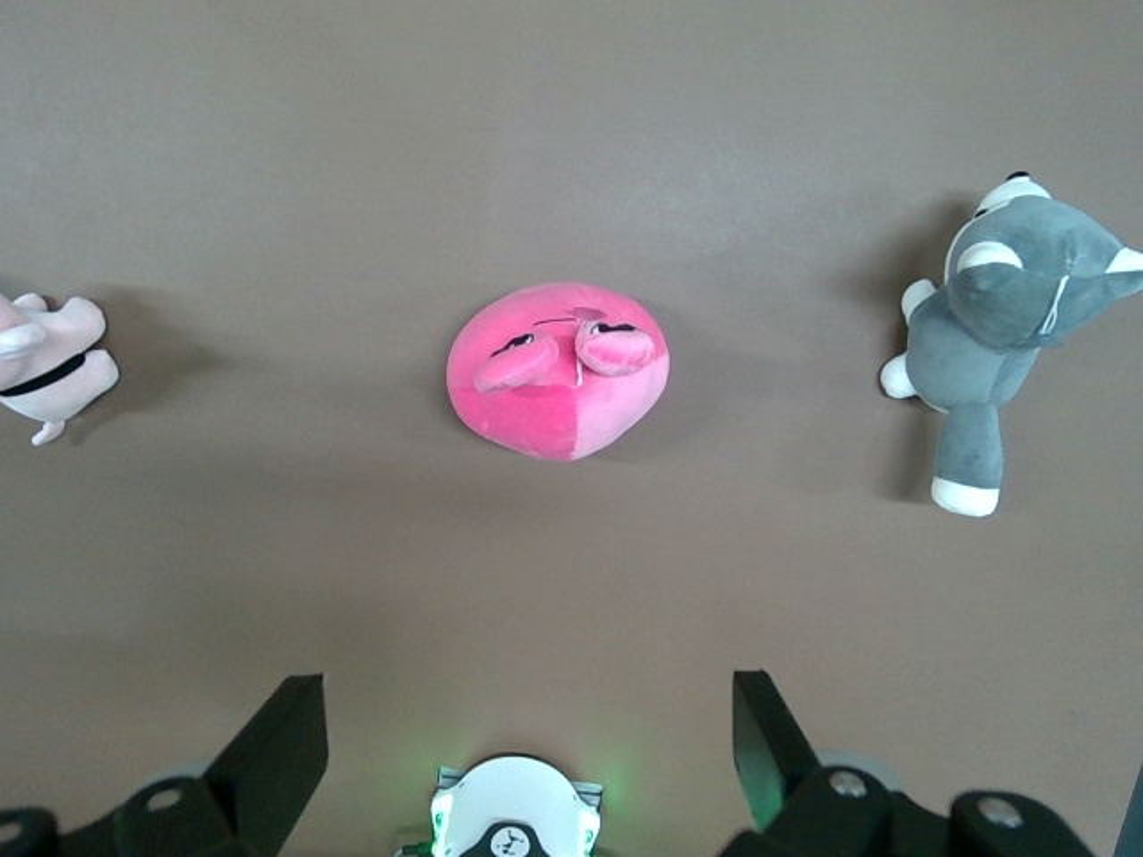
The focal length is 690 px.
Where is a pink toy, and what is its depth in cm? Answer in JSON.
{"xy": [558, 366], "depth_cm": 51.9}
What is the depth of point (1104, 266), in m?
0.49
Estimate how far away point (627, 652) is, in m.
0.74
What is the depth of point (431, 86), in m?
0.62
